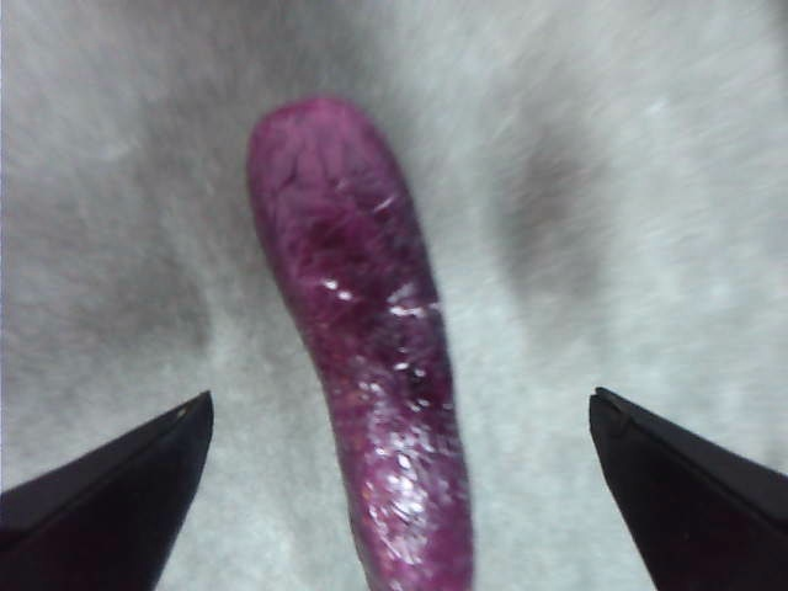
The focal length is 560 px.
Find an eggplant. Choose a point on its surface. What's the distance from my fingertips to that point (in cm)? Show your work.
Where the fingertips would meet: pixel (402, 409), depth ~ 13.3 cm
Eggplant: pixel (371, 356), depth ~ 12.7 cm
Forward = object depth - fingertip depth = 12.7 - 13.3 = -0.6 cm
Right of the fingertips ~ -0.7 cm
Down from the fingertips ~ -1.3 cm
Straight-line distance = sqrt(forward**2 + right**2 + down**2) = sqrt((-0.6)**2 + (-0.7)**2 + (-1.3)**2) = 1.6 cm
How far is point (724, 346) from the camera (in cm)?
18.3
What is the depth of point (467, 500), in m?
0.145
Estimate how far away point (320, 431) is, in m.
0.161
